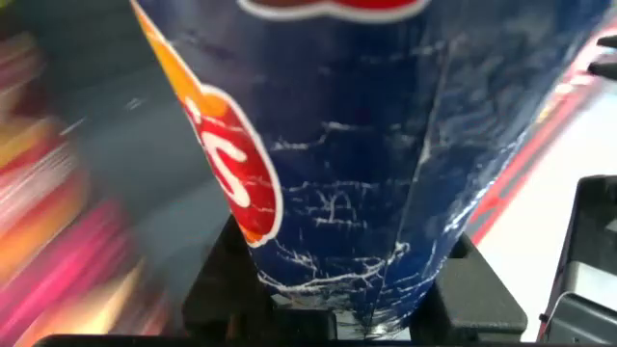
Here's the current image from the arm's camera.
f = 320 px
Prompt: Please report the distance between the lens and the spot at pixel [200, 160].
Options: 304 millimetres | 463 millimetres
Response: 304 millimetres

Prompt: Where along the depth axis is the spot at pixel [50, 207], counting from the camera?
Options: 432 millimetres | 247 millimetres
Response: 247 millimetres

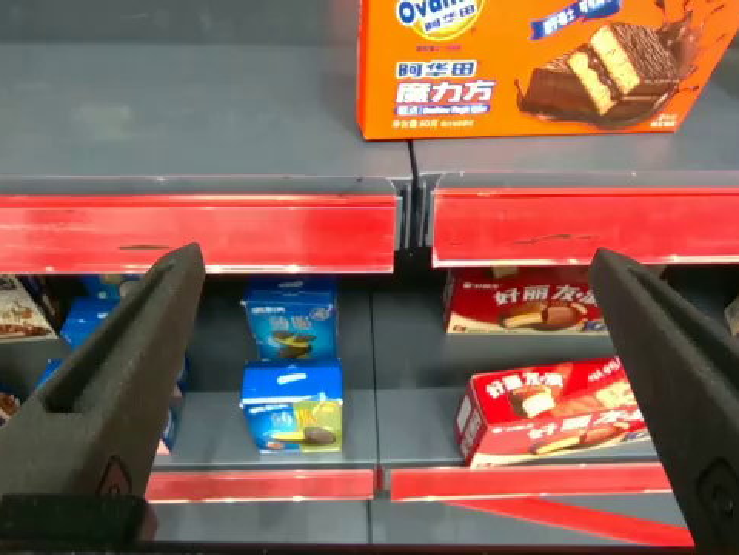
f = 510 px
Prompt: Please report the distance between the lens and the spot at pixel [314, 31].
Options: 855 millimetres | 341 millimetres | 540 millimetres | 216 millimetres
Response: 341 millimetres

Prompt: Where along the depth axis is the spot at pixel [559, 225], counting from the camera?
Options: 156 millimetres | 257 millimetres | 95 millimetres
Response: 257 millimetres

